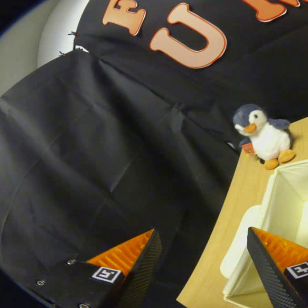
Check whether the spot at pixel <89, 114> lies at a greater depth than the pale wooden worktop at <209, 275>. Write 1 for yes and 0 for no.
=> 1
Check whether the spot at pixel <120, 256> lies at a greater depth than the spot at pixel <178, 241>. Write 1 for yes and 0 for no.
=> 0
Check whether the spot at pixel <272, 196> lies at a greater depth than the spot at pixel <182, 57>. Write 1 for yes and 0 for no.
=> 0
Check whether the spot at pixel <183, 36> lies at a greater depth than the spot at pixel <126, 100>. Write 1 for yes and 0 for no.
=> 0
